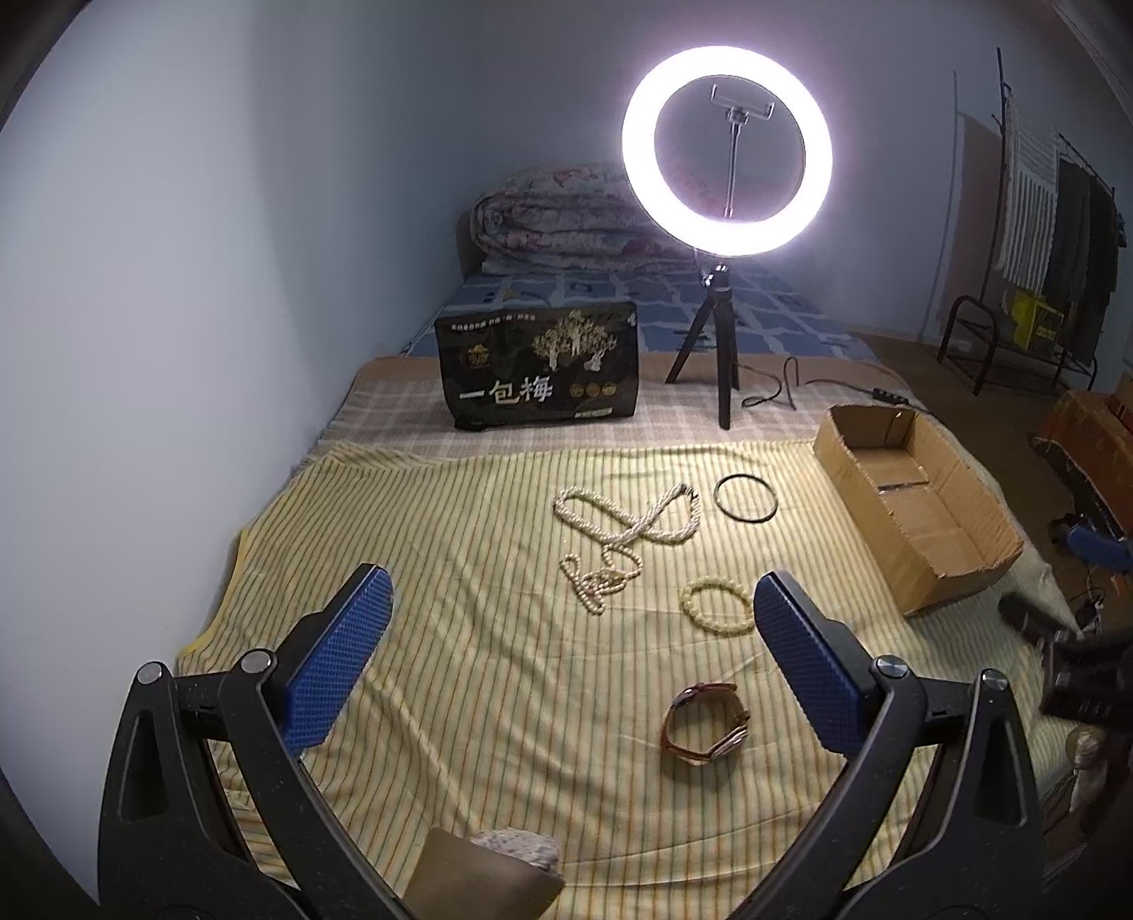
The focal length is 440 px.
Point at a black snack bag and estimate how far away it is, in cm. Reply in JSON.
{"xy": [542, 365], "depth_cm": 51.2}
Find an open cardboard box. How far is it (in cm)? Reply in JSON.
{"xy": [914, 496], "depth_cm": 39.7}
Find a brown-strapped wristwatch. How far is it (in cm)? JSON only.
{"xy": [705, 722], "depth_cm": 25.0}
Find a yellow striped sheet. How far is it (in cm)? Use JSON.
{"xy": [440, 567], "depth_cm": 36.5}
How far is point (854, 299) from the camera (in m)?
1.69
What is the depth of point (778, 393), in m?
0.60
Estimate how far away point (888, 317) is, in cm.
170.4
